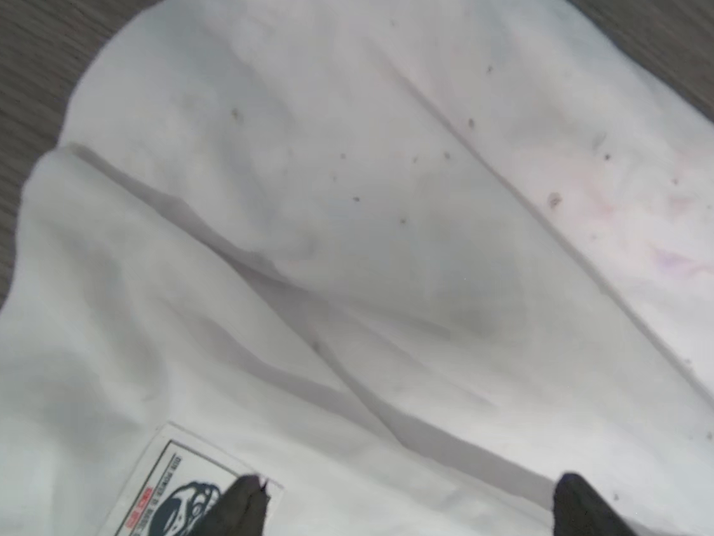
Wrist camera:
> What distance is there between the sewn label located at (148,508) and the point at (0,393)?
A. 0.05m
B. 0.10m
A. 0.05m
> I need to know if the point at (456,156) is closer than 0.06m to the camera.
A. No
B. Yes
A. No
> Tell me the distance between the camera and the sewn label located at (148,508).
A. 0.14m
B. 0.09m
A. 0.14m
> Could you tell me how far apart the point at (456,156) and the point at (274,189) really are?
A. 0.03m
B. 0.06m
B. 0.06m
> What's the as-the-crow-flies distance from the point at (189,317) to the point at (453,46)?
A. 0.48m
B. 0.97m
C. 0.12m
D. 0.23m
C. 0.12m
